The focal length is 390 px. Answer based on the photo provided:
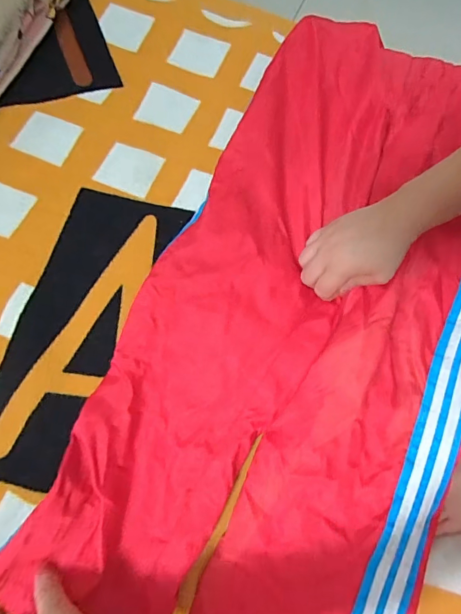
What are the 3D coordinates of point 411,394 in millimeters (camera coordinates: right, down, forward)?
(195, 93, 395)

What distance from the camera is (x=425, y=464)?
1.209ft

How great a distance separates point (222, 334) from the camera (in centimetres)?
39.6

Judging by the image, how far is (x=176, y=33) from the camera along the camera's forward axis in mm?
539

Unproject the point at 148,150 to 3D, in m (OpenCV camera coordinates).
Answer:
(-0.094, -0.193, 0.499)

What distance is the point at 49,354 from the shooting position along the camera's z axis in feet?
1.48

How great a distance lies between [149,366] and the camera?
0.41m

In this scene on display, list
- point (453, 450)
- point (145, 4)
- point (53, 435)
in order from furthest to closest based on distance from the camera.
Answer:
point (145, 4), point (53, 435), point (453, 450)

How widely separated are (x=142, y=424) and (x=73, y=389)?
0.09 meters

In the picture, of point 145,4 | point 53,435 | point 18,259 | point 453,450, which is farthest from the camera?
point 145,4

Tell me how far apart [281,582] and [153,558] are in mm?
117

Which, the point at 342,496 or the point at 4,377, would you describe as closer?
the point at 342,496

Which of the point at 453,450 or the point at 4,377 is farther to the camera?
the point at 4,377

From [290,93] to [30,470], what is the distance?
49.7cm

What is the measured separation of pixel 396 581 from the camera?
348 mm

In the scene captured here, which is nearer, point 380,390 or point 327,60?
point 380,390

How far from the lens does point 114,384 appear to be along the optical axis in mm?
409

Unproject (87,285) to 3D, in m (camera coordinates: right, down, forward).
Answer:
(-0.152, -0.025, 0.466)

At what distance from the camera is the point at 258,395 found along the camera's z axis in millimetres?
391

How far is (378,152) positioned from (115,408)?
0.40 m

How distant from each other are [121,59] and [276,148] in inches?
9.79

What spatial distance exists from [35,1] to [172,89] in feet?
0.67

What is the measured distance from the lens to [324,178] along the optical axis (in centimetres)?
44.7
